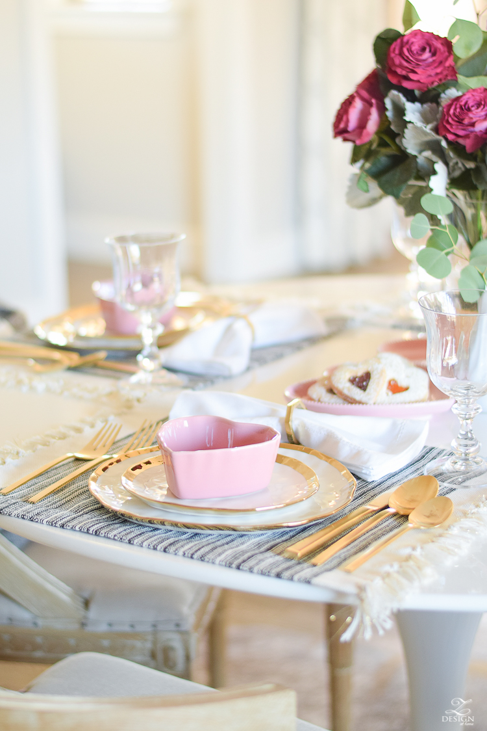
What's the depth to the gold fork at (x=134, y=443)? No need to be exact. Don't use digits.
One hundred thirty-four centimetres
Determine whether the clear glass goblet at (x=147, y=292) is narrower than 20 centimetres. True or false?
True
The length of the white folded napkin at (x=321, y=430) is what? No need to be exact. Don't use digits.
Twenty-seven centimetres
